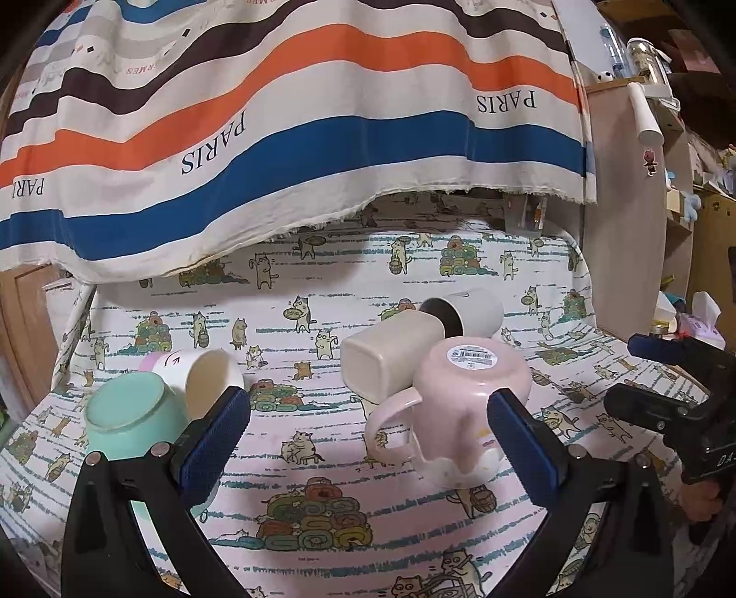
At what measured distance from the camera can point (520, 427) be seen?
7.7 cm

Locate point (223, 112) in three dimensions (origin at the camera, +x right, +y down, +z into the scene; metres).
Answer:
(-0.190, -0.257, 0.273)

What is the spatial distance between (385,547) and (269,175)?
329mm

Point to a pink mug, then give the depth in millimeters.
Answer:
(464,404), 148 millimeters

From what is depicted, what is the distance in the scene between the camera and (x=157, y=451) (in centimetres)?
6.0

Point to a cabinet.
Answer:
[625, 230]

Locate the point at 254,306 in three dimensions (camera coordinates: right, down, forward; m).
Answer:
(-0.159, -0.001, 0.377)

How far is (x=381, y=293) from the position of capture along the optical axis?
41.2 centimetres

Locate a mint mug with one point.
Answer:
(129, 418)

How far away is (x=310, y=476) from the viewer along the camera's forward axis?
0.185m

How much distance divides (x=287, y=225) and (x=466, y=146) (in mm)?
250

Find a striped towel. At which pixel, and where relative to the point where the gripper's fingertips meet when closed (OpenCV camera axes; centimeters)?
(275, 115), offset (-9.6, -23.9, 10.8)

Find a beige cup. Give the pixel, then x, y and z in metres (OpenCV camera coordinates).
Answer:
(391,364), at (0.022, 0.051, 0.252)

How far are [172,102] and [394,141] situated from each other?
1.080 ft

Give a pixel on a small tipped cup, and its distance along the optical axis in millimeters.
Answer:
(202, 372), 222 millimeters

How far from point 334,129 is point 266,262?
0.202m

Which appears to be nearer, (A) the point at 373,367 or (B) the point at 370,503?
(B) the point at 370,503

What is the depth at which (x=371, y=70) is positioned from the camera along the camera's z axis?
0.274m

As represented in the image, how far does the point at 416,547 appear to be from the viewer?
12.5 centimetres

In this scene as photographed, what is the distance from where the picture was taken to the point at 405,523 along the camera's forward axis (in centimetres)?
14.4

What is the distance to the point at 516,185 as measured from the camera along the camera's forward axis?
1.276ft

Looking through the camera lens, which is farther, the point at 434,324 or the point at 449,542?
the point at 434,324

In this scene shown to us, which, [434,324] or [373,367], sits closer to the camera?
[373,367]
